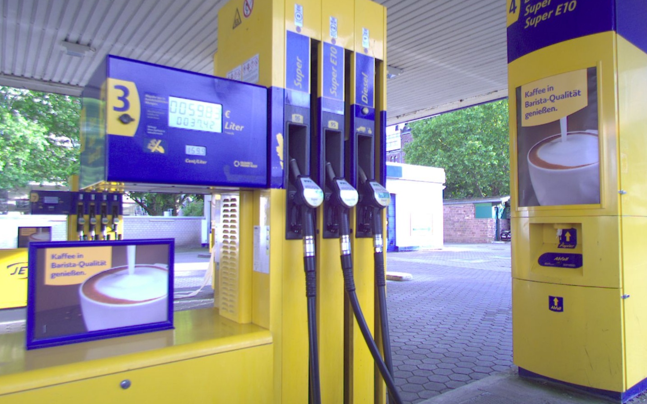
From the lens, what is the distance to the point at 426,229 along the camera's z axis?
80.1 ft

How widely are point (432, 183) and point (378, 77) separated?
23.9 metres

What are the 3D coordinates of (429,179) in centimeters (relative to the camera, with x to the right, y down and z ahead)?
(594, -119, 2463)

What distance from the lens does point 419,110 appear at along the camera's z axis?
44.3 feet

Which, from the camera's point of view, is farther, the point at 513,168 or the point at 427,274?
the point at 427,274

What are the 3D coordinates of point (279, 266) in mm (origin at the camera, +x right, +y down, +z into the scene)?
(-1439, 2094, 15219)

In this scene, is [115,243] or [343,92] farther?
[115,243]

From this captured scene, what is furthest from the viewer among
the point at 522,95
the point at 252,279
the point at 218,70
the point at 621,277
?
the point at 621,277

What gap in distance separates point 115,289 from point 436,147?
34.6m

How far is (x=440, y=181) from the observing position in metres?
25.3

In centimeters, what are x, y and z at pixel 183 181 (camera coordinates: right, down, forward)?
(-43, -6, 140)

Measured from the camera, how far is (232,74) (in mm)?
1382

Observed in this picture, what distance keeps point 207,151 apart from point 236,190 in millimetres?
7314

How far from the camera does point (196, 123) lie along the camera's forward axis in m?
1.29

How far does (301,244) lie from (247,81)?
1928cm

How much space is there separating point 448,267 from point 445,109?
17.1 ft

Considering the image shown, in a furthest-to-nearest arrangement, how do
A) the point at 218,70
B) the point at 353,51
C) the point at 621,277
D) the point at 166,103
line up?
1. the point at 621,277
2. the point at 353,51
3. the point at 218,70
4. the point at 166,103

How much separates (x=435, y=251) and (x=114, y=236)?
17.8 m

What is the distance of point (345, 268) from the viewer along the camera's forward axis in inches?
410

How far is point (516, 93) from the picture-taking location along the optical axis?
3695mm

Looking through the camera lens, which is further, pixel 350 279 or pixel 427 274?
pixel 427 274

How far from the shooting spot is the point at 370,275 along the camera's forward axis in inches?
429

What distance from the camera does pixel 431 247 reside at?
80.6 feet
